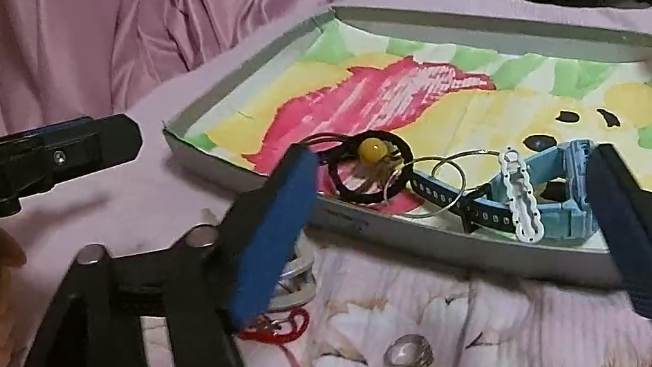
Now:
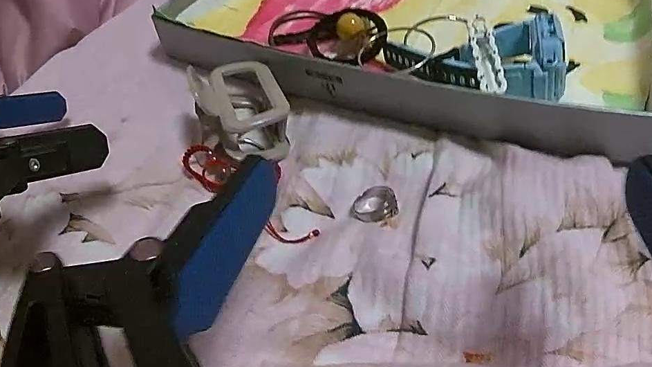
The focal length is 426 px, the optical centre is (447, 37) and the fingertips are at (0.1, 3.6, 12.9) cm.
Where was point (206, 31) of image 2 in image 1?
[221, 157]
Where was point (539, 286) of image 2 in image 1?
out of view
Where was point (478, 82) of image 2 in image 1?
[514, 226]
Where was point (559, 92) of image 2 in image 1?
[597, 226]
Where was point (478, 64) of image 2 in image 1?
[512, 205]
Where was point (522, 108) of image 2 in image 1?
[561, 256]
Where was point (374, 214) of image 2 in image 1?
[409, 365]
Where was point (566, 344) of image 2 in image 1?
out of view
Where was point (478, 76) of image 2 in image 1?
[513, 219]
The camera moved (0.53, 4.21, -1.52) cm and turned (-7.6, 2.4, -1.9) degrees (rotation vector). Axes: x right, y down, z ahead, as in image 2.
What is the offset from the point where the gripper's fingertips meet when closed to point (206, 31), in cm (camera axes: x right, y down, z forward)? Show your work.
Match in image 1: (221, 157)
Lens distortion: too large to triangulate
Depth ≈ 24.0 cm
Right of the camera ≈ -15.4 cm
Down from the camera ≈ -0.4 cm
Offset = (right, down, depth) − fingertips = (-15.4, -0.4, 24.0) − (0.1, 3.6, 12.9) = (-15.5, -4.0, 11.1) cm
Would the fingertips close on that exact spot? no
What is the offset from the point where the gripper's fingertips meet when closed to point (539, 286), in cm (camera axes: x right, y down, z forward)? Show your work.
Match in image 1: out of view, so can't triangulate
Depth ≈ 13.5 cm
Right of the camera ≈ 3.4 cm
Down from the camera ≈ 9.2 cm
Offset = (right, down, depth) − fingertips = (3.4, 9.2, 13.5) − (0.1, 3.6, 12.9) = (3.3, 5.6, 0.6) cm
Would the fingertips close on that exact spot? no
